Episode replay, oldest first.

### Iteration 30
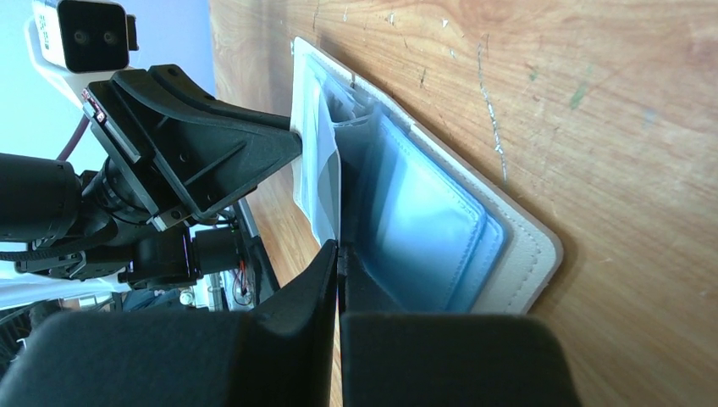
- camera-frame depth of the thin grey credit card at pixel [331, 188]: 15 cm

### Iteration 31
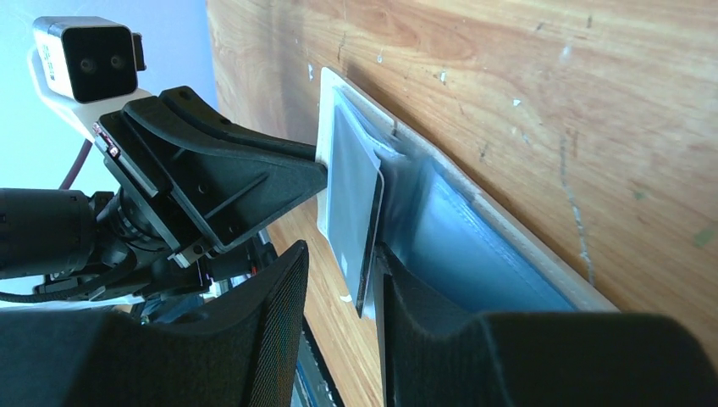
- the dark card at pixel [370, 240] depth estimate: 14 cm
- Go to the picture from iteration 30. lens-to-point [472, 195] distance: 10 cm

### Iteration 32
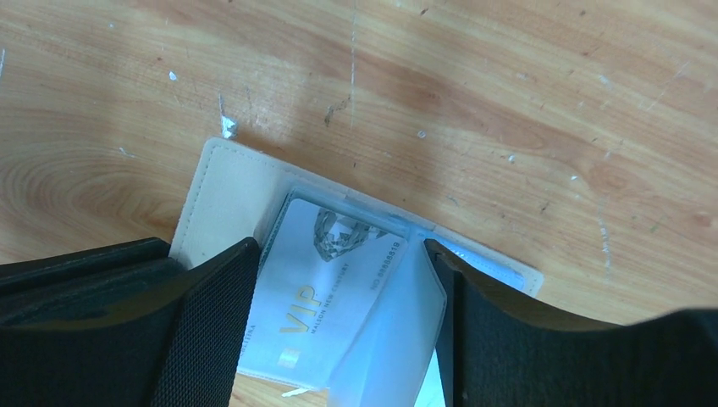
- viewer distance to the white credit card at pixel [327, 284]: 16 cm
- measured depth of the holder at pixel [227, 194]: 15 cm
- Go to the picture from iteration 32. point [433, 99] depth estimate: 15 cm
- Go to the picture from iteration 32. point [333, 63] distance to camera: 14 cm

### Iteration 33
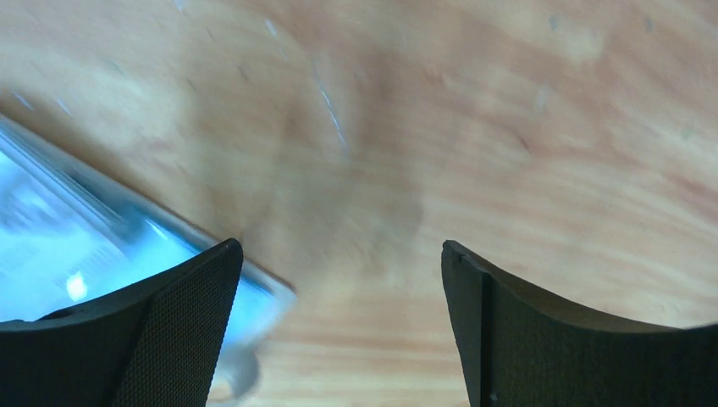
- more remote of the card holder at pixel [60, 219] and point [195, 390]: the card holder at pixel [60, 219]
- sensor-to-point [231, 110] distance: 13 cm

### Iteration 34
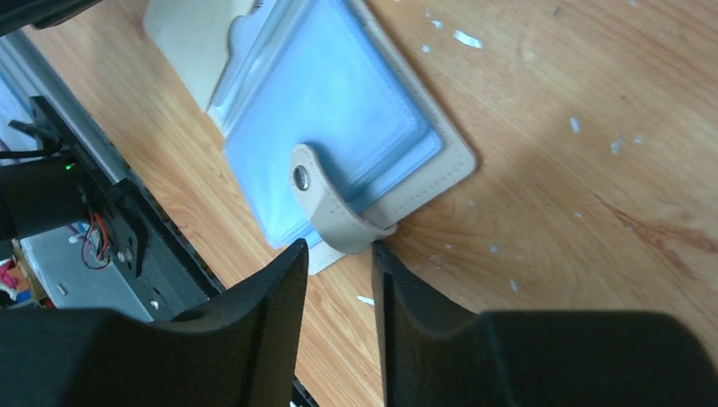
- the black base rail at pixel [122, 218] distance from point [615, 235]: 34 cm
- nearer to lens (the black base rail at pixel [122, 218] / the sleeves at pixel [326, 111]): the sleeves
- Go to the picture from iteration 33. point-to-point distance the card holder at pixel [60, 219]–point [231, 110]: 8 cm
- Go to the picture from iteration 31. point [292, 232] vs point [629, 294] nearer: point [629, 294]

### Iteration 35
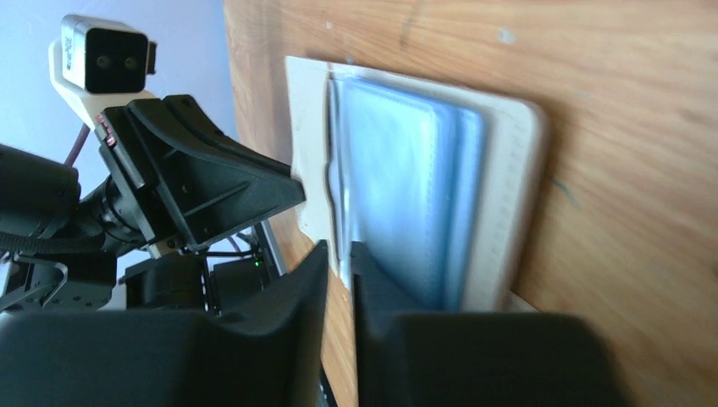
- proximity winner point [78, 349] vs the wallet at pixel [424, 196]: point [78, 349]
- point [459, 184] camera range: 9 cm
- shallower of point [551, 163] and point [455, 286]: point [551, 163]
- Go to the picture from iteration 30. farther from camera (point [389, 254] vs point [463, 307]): point [389, 254]
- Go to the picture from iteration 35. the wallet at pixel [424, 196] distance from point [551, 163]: 4 cm
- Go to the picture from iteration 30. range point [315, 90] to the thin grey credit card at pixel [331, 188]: 5 cm
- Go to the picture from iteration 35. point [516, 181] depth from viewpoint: 7 cm
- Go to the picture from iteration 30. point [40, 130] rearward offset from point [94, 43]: 39 cm
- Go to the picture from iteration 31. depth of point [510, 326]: 3 cm
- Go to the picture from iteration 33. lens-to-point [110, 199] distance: 14 cm
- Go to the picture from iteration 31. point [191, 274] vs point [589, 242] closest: point [589, 242]
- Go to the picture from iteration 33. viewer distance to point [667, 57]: 16 cm
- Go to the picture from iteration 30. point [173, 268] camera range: 45 cm
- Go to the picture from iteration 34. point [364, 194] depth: 13 cm
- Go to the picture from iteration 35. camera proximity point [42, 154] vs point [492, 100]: point [492, 100]
